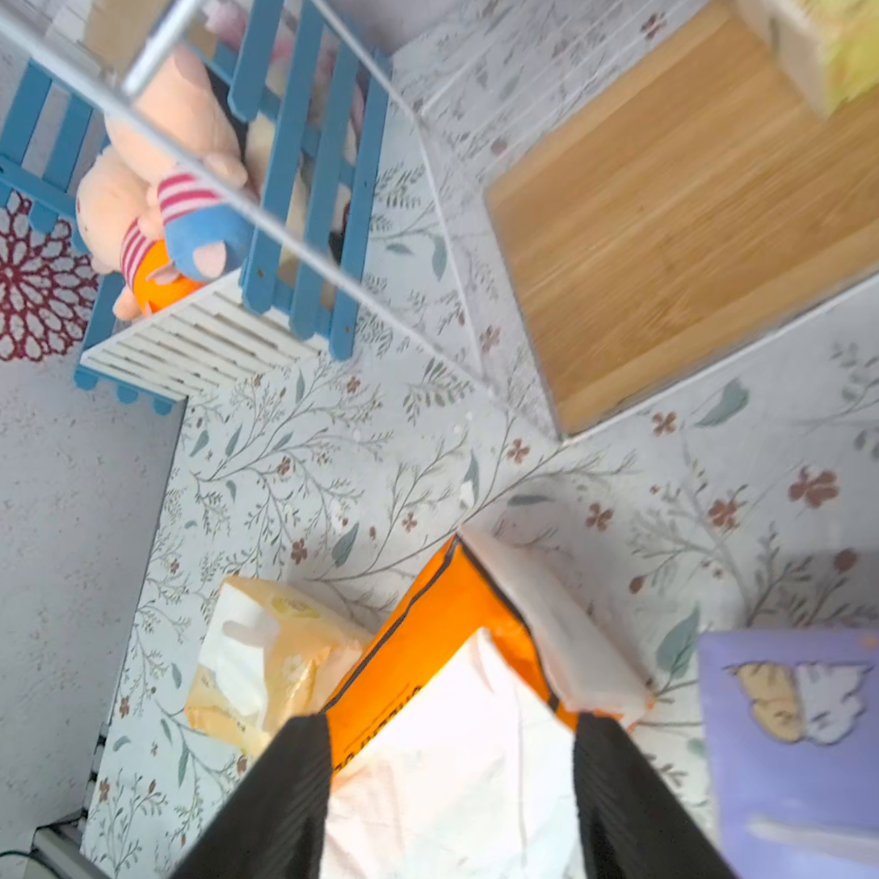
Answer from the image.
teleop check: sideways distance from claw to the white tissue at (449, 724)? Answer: 0.001 meters left
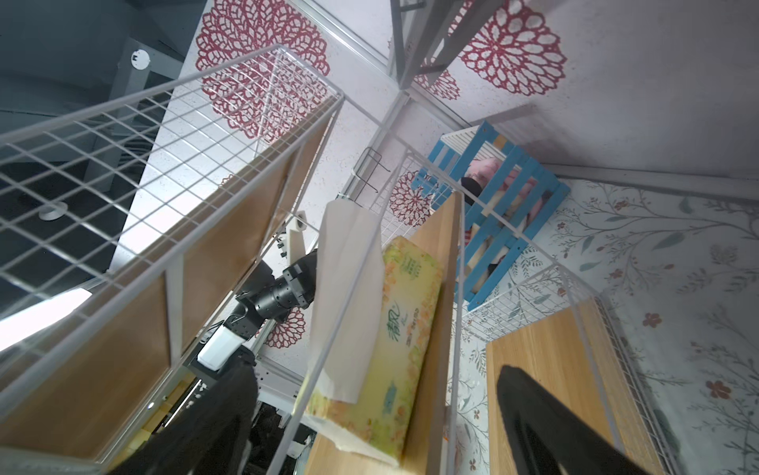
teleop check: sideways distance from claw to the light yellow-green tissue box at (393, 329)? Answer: 0.010 meters right
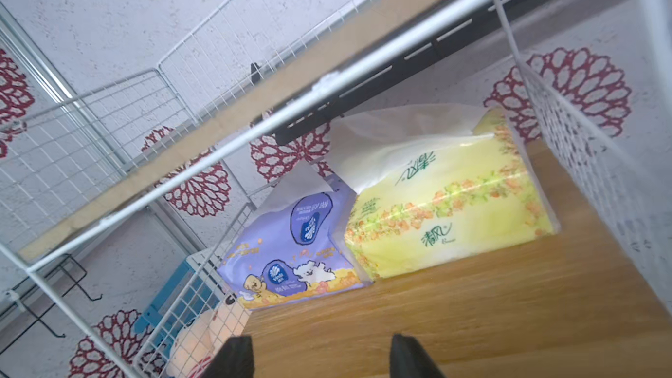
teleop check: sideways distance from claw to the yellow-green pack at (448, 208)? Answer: 0.076 meters right
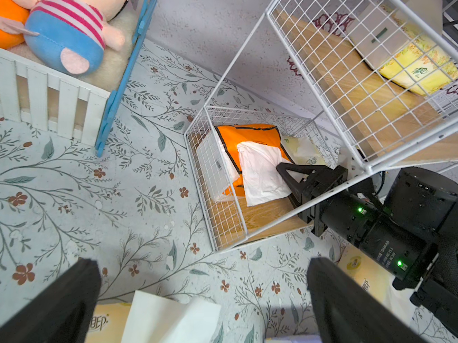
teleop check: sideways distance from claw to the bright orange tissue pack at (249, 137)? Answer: 0.066 meters right
